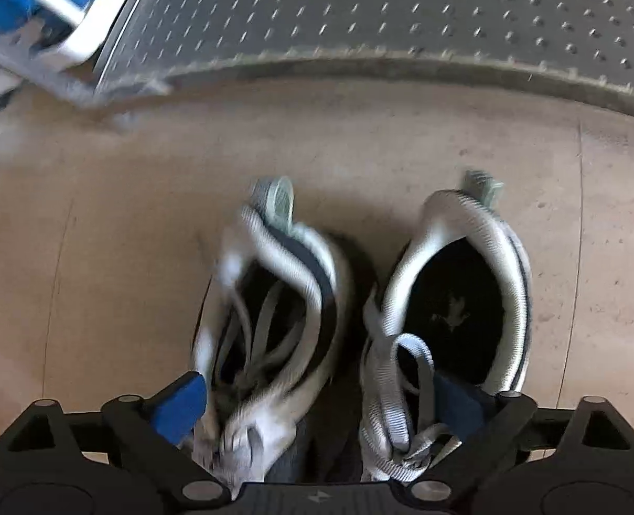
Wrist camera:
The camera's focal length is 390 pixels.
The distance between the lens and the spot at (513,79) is 19.3 cm.
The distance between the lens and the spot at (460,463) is 6.1 cm.
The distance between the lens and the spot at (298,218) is 26.8 cm.
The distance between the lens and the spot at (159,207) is 30.6 cm.
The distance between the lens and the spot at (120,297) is 30.5 cm.
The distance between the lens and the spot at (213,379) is 17.3 cm.
